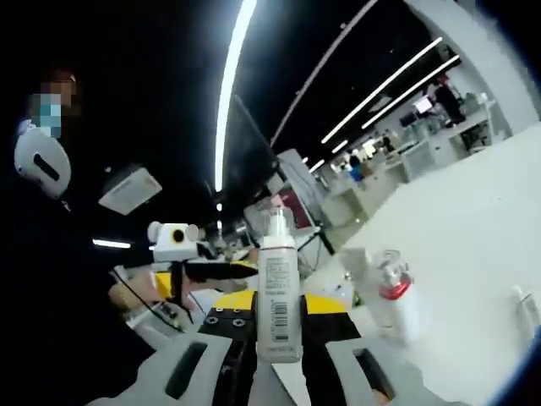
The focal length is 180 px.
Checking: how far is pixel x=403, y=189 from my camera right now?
89.1 cm
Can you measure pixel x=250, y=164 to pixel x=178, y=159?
273.4 cm
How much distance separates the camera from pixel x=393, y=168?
217.1 cm
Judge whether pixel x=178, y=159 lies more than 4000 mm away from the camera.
no
